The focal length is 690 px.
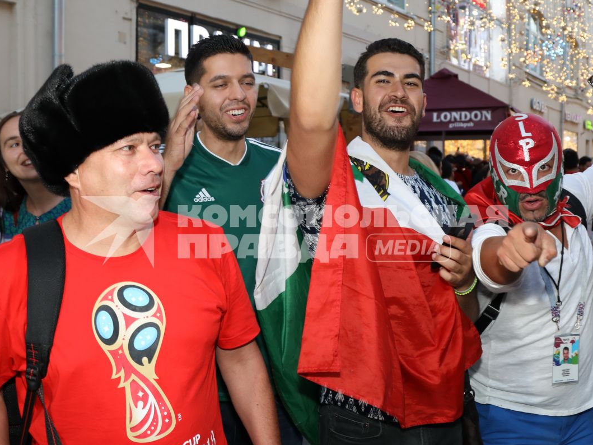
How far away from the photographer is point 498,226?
7.60 feet

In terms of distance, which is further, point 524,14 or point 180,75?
point 524,14

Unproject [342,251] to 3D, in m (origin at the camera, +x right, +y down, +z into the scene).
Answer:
(0.14, 0.09, 2.11)

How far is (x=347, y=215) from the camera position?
6.87ft

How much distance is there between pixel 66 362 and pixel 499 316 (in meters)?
1.68

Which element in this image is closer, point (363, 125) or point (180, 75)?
point (363, 125)

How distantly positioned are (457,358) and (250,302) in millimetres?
719

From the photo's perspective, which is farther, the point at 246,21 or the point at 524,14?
the point at 524,14

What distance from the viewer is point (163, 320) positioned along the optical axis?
1.78m

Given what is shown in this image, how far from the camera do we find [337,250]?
2.11 metres

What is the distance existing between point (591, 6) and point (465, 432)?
79.9 ft

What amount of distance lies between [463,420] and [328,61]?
148cm

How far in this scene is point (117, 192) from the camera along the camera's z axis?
1.83m

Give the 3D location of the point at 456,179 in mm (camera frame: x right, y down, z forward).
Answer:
(2749, -744, 11900)

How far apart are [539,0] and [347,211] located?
21906mm

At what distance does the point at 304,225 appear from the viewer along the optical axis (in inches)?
86.6

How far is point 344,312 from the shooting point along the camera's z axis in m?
2.12

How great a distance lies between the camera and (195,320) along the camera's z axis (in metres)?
1.82

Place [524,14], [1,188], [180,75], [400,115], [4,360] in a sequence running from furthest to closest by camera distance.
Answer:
[524,14] → [180,75] → [1,188] → [400,115] → [4,360]

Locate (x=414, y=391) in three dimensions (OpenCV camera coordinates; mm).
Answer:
(385, 552, 2252)

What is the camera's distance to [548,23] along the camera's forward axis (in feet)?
76.7

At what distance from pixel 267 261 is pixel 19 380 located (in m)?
0.85

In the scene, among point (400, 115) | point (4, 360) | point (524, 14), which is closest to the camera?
point (4, 360)
